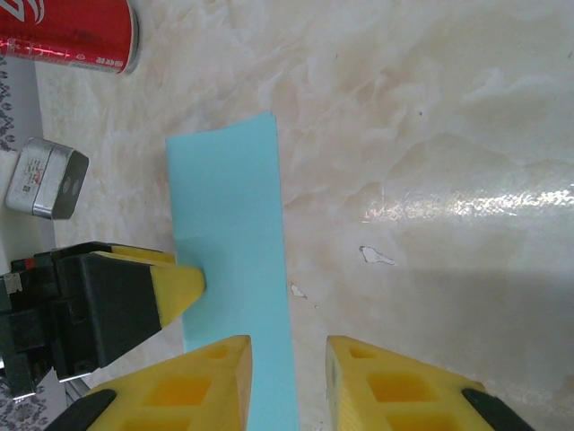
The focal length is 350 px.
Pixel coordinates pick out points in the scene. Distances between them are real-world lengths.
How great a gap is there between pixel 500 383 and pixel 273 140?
0.471 ft

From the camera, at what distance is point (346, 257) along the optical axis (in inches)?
6.29

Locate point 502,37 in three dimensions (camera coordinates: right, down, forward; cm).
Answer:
(6.7, -5.6, 10.8)

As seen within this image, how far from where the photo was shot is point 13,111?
0.65 metres

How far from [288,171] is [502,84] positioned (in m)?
0.10

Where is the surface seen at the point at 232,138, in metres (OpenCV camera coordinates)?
(-0.033, -0.049, 0.214)

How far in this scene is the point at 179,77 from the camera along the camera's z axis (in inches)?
10.03

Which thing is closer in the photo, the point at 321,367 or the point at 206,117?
the point at 321,367

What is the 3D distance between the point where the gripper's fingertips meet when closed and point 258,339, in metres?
0.13

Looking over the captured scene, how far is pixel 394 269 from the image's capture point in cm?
14.3

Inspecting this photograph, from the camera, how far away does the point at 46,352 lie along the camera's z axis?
0.18 meters

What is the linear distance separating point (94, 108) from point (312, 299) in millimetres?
366

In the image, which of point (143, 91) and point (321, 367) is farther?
point (143, 91)

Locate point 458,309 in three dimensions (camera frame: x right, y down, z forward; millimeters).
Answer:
(61, 32, 126)

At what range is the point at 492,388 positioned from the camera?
0.392ft

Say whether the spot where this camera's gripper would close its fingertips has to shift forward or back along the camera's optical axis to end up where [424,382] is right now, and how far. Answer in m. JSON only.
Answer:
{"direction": "back", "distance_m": 0.026}

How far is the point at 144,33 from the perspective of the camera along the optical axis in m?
0.29

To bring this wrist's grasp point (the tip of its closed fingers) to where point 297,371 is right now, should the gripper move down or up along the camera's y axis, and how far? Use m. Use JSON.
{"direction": "down", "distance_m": 0.047}

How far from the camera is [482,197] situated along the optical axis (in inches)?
4.58

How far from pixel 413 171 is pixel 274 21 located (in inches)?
4.29

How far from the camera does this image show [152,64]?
11.18 inches

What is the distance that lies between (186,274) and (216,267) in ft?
0.10

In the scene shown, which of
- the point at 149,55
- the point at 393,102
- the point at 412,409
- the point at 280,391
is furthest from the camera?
the point at 149,55

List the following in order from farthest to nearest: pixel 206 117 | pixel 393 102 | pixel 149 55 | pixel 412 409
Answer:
1. pixel 149 55
2. pixel 206 117
3. pixel 393 102
4. pixel 412 409

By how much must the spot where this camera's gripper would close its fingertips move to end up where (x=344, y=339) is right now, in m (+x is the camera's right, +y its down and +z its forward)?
(0.013, -0.006, -0.008)

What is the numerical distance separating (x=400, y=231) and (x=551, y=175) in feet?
0.17

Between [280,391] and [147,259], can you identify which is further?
[147,259]
